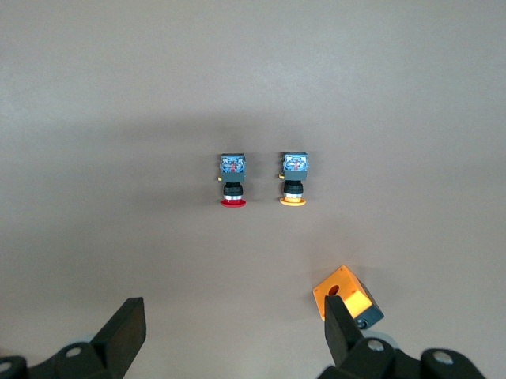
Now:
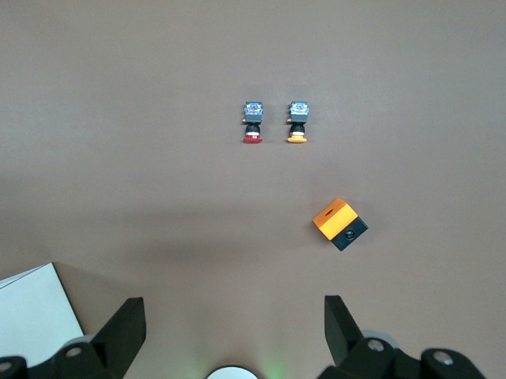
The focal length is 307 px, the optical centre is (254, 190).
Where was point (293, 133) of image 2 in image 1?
[288, 195]
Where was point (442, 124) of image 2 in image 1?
[483, 171]
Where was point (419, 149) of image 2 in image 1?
[450, 203]
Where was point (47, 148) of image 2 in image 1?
out of view
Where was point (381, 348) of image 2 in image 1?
on the gripper
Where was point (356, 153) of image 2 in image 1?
[370, 211]
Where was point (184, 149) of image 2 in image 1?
[142, 214]
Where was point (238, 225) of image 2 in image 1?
[220, 299]
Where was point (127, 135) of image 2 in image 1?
[63, 198]
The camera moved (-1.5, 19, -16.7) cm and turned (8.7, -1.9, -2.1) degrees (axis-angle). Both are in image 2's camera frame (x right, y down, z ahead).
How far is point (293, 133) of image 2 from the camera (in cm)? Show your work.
Same point in image 1: (288, 195)
Lens distortion: small
With the camera's turn undone = (288, 195) rotated by (-8.7, 1.9, 2.1) degrees = (298, 244)
Disparity in y = 244 - 133 = 111 px
Pixels from centre = 244 - 190 = 54 px
Depth = (focal length * move down - pixels from centre * move ahead) / disparity = (307 * 19 - 54 * (-16.7)) / 111 = (5833 - (-901.8)) / 111 = 6734.8 / 111 = 60.7 cm
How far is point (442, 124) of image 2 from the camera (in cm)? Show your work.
Same point in image 1: (483, 171)
Lens distortion: small
With the camera's turn undone = (483, 171) rotated by (-8.7, 1.9, 2.1) degrees = (500, 227)
Disparity in y = 227 - 124 = 103 px
Pixels from centre = 227 - 190 = 37 px
Depth = (focal length * move down - pixels from centre * move ahead) / disparity = (307 * 19 - 37 * (-16.7)) / 103 = (5833 - (-617.9)) / 103 = 6450.9 / 103 = 62.6 cm
